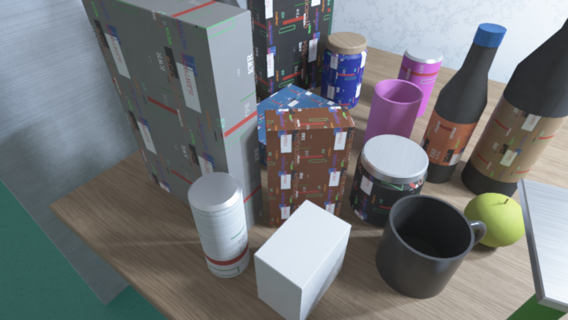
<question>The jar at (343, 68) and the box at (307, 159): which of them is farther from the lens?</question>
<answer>the jar</answer>
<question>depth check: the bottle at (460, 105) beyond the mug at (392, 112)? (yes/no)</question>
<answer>no</answer>
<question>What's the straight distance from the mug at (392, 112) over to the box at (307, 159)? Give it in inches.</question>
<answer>7.5 in</answer>
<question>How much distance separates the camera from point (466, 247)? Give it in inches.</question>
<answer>13.8 in</answer>
